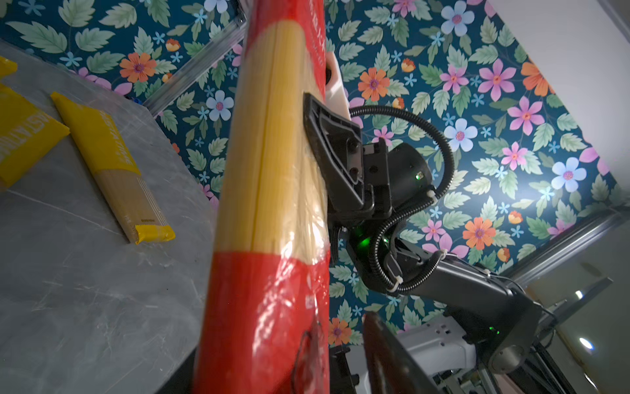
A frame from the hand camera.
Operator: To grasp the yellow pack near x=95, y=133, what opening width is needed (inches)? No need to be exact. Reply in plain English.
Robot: The true width of the yellow pack near x=95, y=133 is 3 in.
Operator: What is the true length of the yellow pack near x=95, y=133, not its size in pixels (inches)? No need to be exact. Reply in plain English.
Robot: A ruler laid along the yellow pack near x=95, y=133 would read about 10 in.
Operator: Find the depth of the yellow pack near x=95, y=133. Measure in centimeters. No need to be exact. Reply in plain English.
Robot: The camera sees the yellow pack near x=95, y=133 at a depth of 37 cm.
